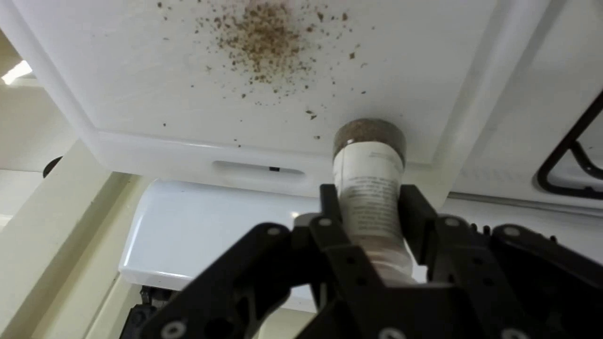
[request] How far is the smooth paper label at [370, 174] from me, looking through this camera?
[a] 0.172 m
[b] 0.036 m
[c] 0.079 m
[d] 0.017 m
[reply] [a] 0.172 m
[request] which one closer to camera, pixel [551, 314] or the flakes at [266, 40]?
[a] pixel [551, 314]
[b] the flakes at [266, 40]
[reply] [a] pixel [551, 314]
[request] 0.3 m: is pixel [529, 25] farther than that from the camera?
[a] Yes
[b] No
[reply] [b] No
